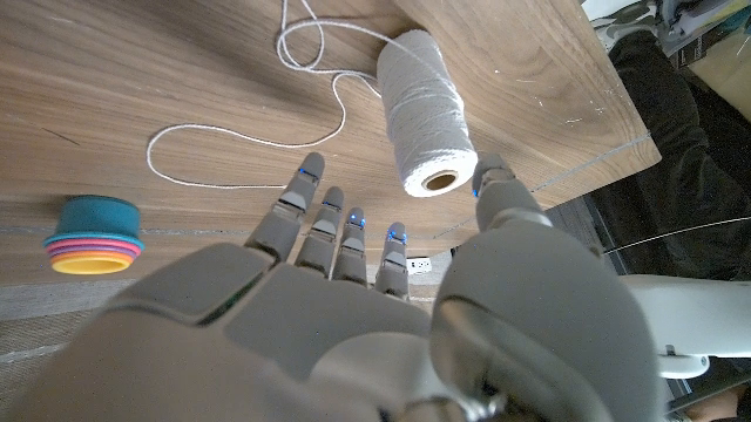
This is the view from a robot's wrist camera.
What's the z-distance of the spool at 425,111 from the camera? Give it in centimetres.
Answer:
Maybe 16.1 cm.
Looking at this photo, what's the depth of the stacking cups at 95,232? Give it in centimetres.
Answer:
Looks like 25.3 cm.
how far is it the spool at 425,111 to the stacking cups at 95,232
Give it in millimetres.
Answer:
324 mm
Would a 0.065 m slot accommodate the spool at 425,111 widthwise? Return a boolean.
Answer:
True
